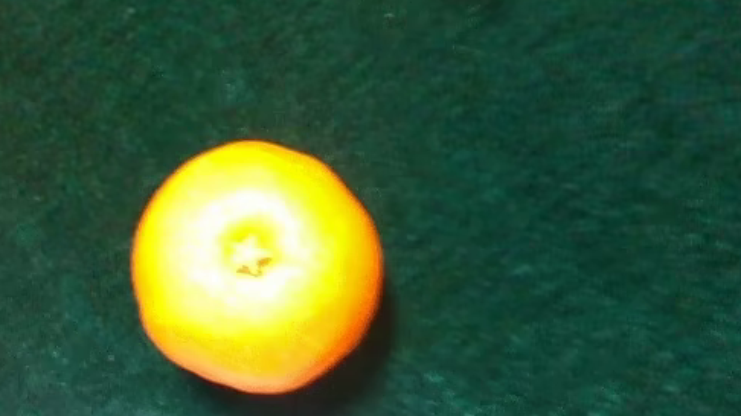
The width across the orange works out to eight centimetres.
